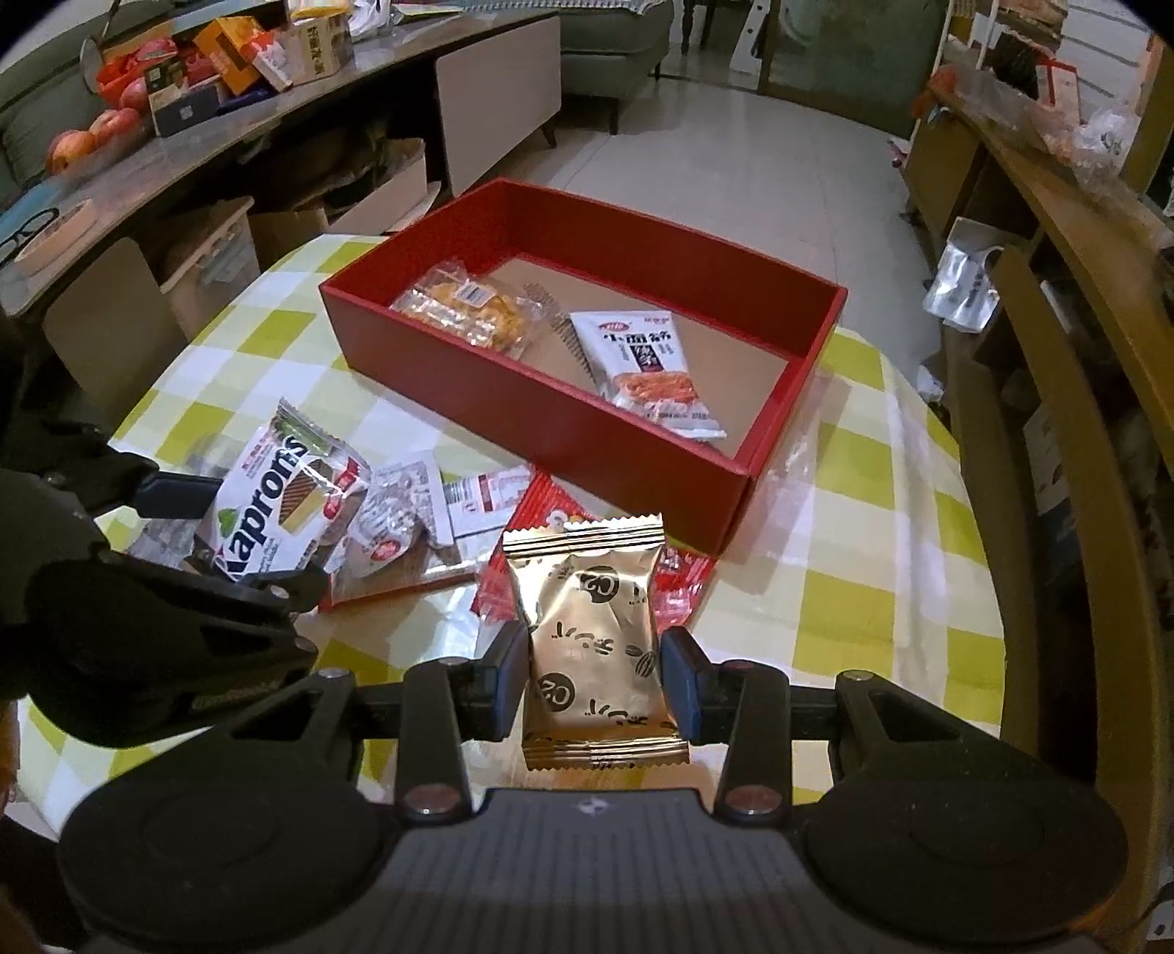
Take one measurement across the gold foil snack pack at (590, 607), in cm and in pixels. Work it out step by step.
Physical size ≈ 6.8 cm
Endpoints: (581, 522), (607, 767)
Size in the image = √((607 - 581)² + (767 - 522)²) = 246 px
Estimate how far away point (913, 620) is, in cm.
25.2
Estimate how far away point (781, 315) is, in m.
0.336
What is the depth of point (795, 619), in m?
0.251
